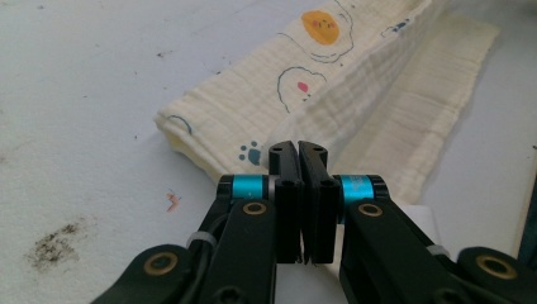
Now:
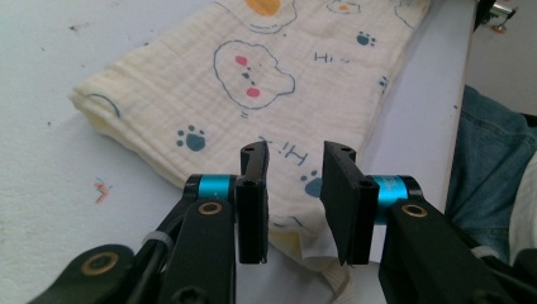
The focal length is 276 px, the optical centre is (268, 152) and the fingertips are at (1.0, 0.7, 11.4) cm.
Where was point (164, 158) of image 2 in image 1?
[226, 171]
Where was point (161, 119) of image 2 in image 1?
[226, 135]
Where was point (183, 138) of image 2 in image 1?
[245, 153]
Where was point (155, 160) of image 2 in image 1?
[219, 172]
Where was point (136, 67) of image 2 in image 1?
[208, 92]
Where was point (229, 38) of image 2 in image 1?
[292, 64]
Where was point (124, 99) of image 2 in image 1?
[197, 118]
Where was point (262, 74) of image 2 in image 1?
[321, 100]
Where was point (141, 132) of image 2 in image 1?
[208, 147]
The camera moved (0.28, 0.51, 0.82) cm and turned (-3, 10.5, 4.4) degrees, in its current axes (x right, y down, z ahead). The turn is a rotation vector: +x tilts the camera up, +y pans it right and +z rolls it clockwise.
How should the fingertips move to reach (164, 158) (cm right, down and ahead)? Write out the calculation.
Same point in image 1: (226, 171)
Lens distortion: small, but the shift is too small to rely on once the turn is undone
Estimated depth ≈ 12.9 cm
Right of the camera = (x − centre x) × depth ÷ focal length = (164 − 268) × 12.9 ÷ 276 = -4.9 cm
Down from the camera = (y − centre y) × depth ÷ focal length = (158 − 152) × 12.9 ÷ 276 = 0.3 cm
Offset = (right, down, depth) − fingertips = (-4.9, 0.3, 12.9) − (1.0, 0.7, 11.4) = (-5.9, -0.4, 1.5) cm
Between the fingers? no
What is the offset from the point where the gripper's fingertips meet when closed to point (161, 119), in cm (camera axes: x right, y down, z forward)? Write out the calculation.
Same point in image 1: (226, 135)
Lens distortion: small
Corrected for the turn = (226, 135) rotated by (3, -10.5, -4.4) degrees = (170, 125)
Parallax in x = 170 − 161 = 9 px, too small to triangulate
Estimated depth ≈ 13.7 cm
Right of the camera = (x − centre x) × depth ÷ focal length = (161 − 268) × 13.7 ÷ 276 = -5.3 cm
Down from the camera = (y − centre y) × depth ÷ focal length = (119 − 152) × 13.7 ÷ 276 = -1.6 cm
Offset = (right, down, depth) − fingertips = (-5.3, -1.6, 13.7) − (1.0, 0.7, 11.4) = (-6.3, -2.3, 2.3) cm
Between the fingers? no
